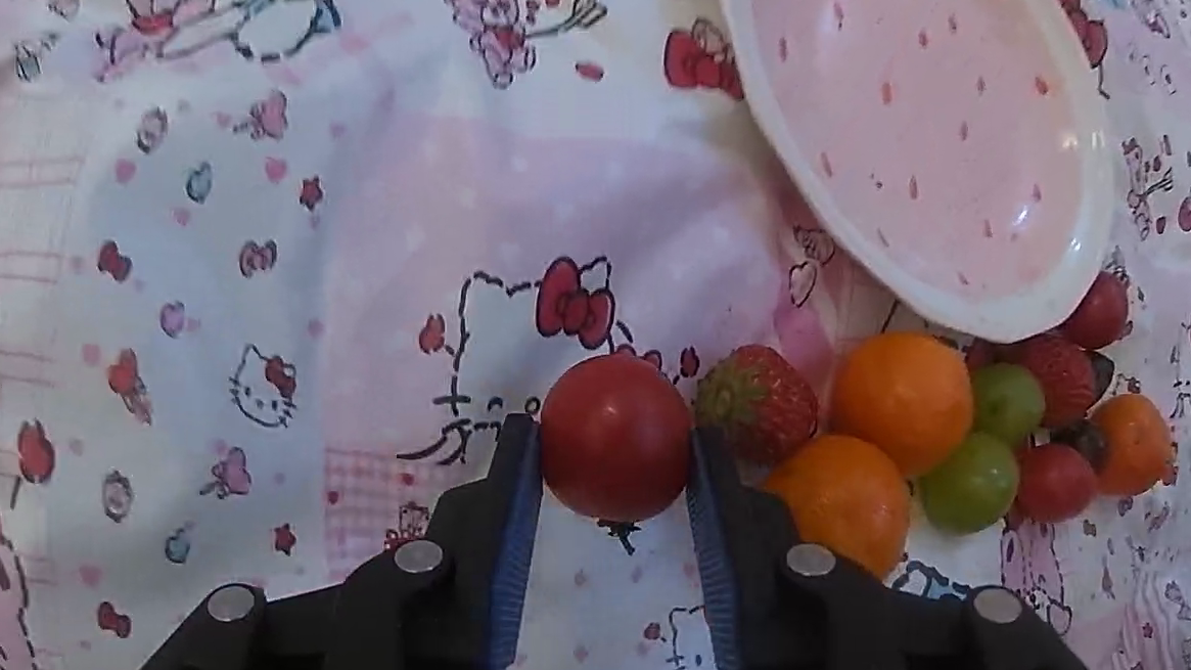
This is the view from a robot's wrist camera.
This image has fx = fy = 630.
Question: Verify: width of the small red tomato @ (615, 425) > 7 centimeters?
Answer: no

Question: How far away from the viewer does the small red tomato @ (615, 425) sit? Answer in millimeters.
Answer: around 109 millimeters

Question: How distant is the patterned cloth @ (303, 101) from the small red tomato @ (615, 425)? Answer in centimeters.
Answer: around 10.2 centimeters

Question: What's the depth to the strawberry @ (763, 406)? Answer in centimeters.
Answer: around 14.9 centimeters

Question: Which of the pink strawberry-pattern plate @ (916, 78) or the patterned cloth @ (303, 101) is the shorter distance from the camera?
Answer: the patterned cloth

